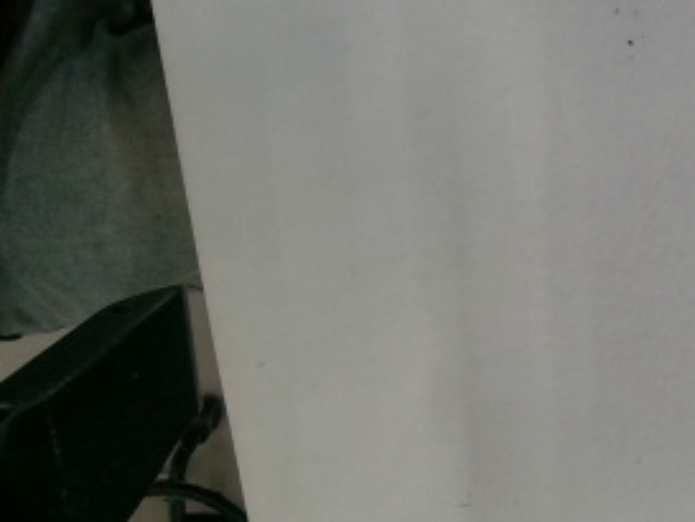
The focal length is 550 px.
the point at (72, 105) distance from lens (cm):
34
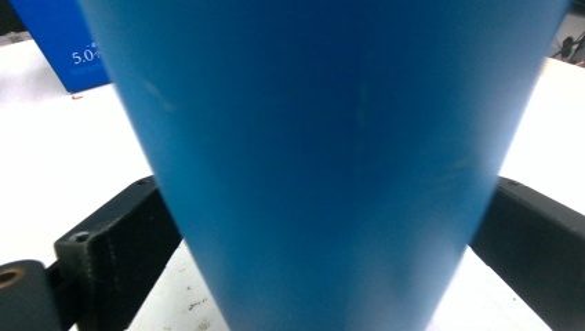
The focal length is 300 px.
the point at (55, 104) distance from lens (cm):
27
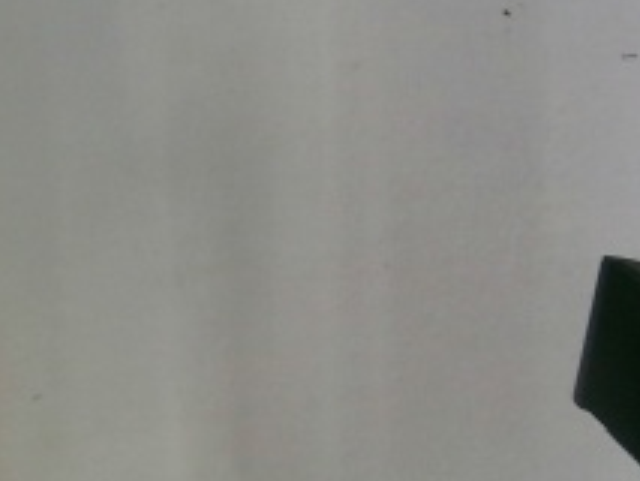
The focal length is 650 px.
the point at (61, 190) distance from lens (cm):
20
